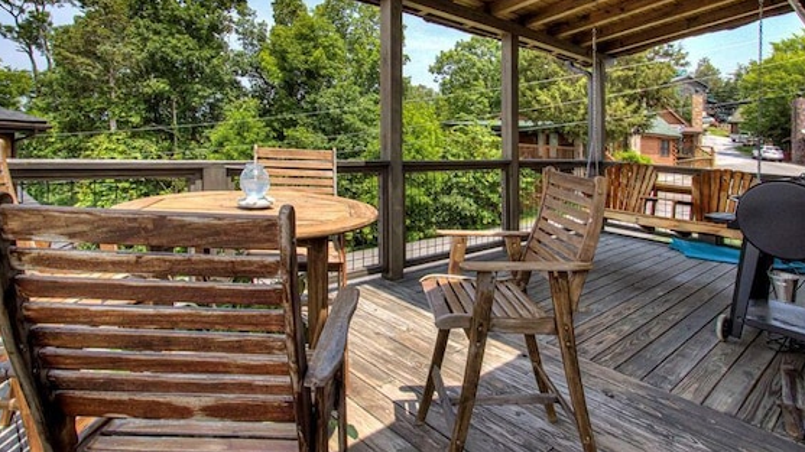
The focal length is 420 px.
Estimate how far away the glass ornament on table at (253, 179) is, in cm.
195.7
